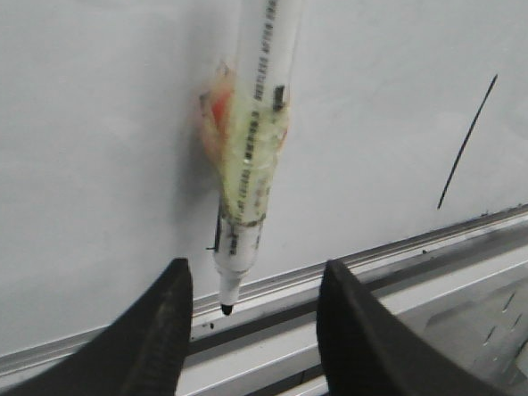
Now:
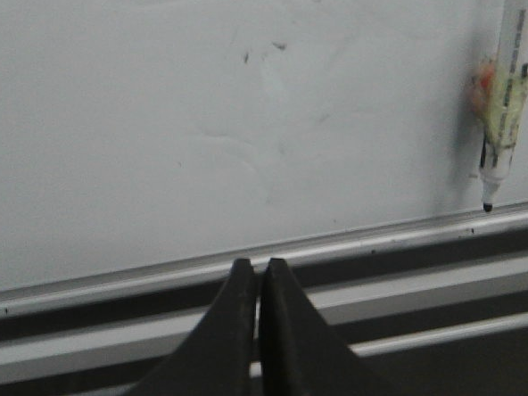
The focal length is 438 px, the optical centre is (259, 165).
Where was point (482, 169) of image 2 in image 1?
[216, 253]
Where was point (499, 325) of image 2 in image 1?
out of view
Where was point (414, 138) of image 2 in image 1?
[102, 197]
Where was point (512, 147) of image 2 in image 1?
[259, 223]
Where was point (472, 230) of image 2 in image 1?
[211, 325]
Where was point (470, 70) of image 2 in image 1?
[201, 79]
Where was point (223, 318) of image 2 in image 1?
on the gripper
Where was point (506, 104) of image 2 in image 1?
[248, 155]
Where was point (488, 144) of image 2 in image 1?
[223, 218]
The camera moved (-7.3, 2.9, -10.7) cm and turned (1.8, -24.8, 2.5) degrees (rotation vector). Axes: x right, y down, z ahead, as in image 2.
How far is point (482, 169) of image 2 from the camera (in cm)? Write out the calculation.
Match in image 1: (216, 253)
Lens distortion: small
Without the rotation = (216, 253) rotated by (-1.8, 24.8, -2.5) degrees = (416, 271)
Parallax in y = 271 - 169 = 102 px
Pixels from centre = 271 - 165 = 106 px
Depth = (focal length · move down - pixels from centre · move ahead) / parallax = (438 · 2.9 - 106 · (-10.7)) / 102 = (1270.2 - (-1134.2)) / 102 = 2404.4 / 102 = 23.6 cm
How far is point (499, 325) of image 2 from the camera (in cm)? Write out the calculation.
Match in image 1: out of view, so can't triangulate
Depth ≈ 33.0 cm
